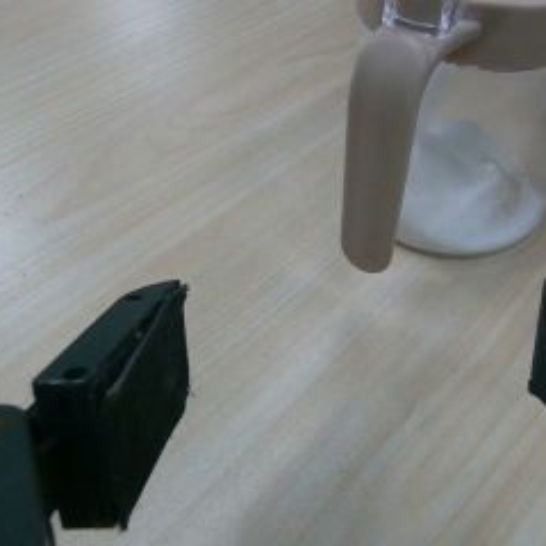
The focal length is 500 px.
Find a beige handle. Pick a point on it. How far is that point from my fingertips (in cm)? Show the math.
Where the fingertips would meet: at (365, 305), depth ≈ 11.4 cm
Beige handle: at (401, 53), depth ≈ 11.1 cm
Ahead = object depth - fingertip depth = 11.1 - 11.4 = -0.3 cm
Right of the fingertips ≈ 0.8 cm
Down from the fingertips ≈ -5.7 cm
Total distance = sqrt(ahead^2 + right^2 + down^2) = sqrt((-0.3)^2 + 0.8^2 + (-5.7)^2) = 5.8 cm
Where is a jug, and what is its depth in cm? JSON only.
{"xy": [469, 142], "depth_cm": 15.5}
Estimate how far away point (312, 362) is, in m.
0.161
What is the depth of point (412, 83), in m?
0.112
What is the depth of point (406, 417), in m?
0.149
